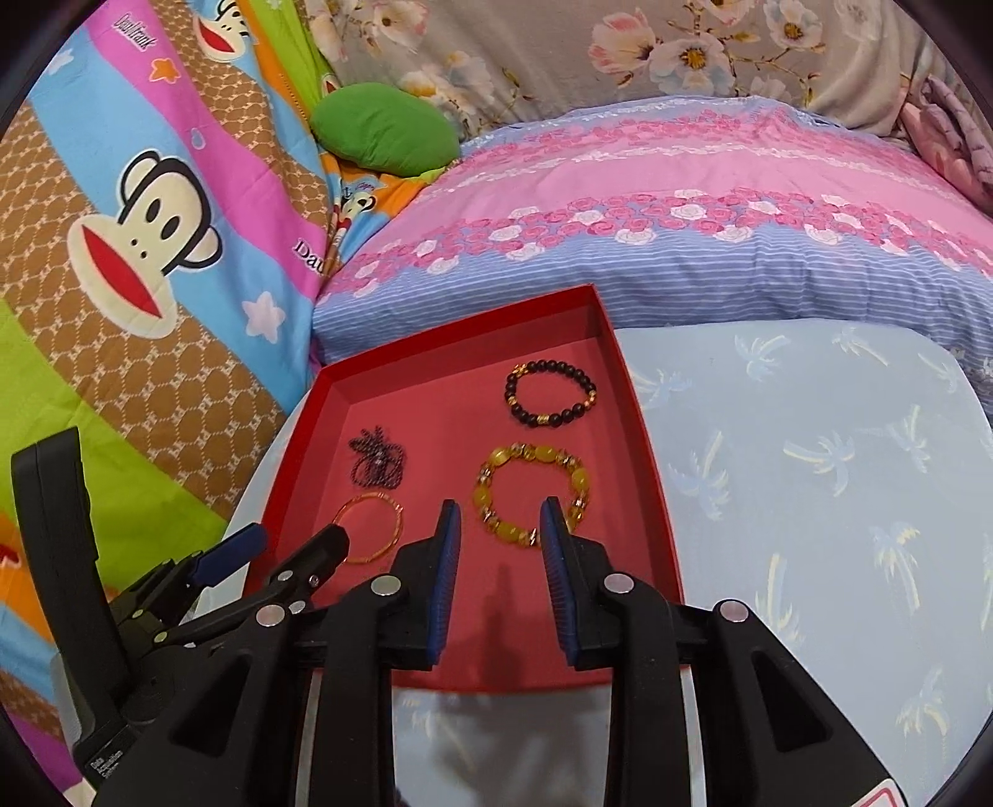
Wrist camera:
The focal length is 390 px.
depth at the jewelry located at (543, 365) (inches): 11
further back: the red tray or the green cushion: green cushion
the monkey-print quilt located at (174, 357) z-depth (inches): 11
